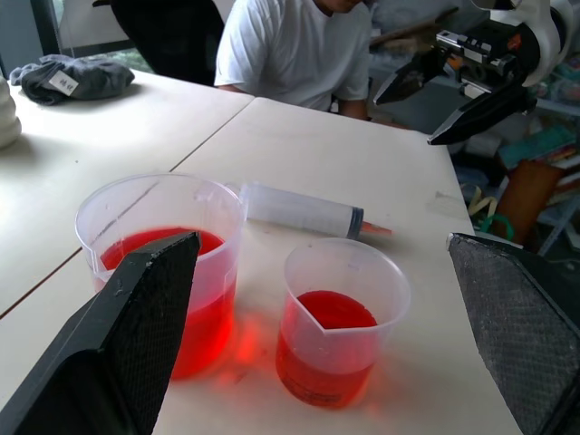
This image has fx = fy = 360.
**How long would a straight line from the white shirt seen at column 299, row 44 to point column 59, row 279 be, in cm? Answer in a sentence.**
Between the white shirt seen at column 299, row 44 and point column 59, row 279, the distance is 87.9 centimetres.

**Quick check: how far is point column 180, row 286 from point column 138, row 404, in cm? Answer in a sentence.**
Point column 180, row 286 and point column 138, row 404 are 2.8 centimetres apart.

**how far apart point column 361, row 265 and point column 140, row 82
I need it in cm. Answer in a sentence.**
Between point column 361, row 265 and point column 140, row 82, the distance is 63.9 centimetres.

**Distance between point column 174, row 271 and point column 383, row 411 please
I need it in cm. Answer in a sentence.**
A string stretched from point column 174, row 271 to point column 383, row 411 would measure 21.3 centimetres.

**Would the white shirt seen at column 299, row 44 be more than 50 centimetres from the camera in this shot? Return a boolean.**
true

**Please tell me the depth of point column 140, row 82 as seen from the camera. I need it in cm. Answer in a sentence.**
Point column 140, row 82 lies at roughly 69.3 centimetres from the camera.

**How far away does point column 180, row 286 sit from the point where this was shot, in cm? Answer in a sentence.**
The estimated depth of point column 180, row 286 from the camera is 8.6 centimetres.

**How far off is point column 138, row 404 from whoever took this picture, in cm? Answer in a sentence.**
The picture puts point column 138, row 404 at a depth of 6.5 centimetres.

